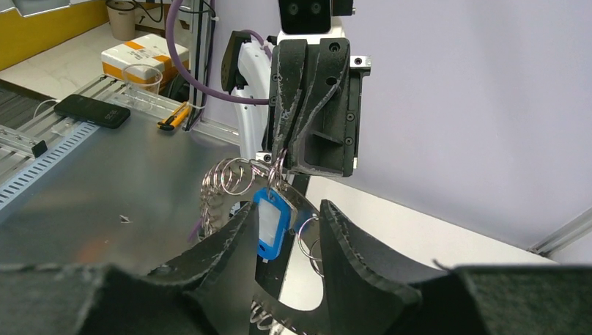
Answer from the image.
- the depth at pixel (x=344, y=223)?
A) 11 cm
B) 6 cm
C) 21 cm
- A) 11 cm
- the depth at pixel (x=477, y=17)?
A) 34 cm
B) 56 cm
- B) 56 cm
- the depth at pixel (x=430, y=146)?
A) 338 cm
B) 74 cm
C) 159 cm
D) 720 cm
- B) 74 cm
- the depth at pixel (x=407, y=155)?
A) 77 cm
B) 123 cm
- A) 77 cm
